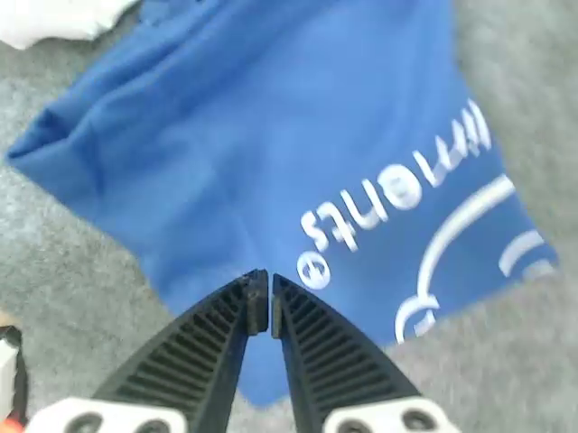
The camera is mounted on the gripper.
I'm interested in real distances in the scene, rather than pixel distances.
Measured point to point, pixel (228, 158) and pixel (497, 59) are 4.3 inches apart.
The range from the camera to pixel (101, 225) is 7.2 inches.
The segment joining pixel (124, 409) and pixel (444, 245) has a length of 5.9 inches.
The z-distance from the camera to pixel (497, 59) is 6.0 inches.
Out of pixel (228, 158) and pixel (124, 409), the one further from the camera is pixel (228, 158).
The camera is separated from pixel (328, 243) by 7.3 inches.
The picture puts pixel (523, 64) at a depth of 6.0 inches.
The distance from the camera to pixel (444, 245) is 7.3 inches.
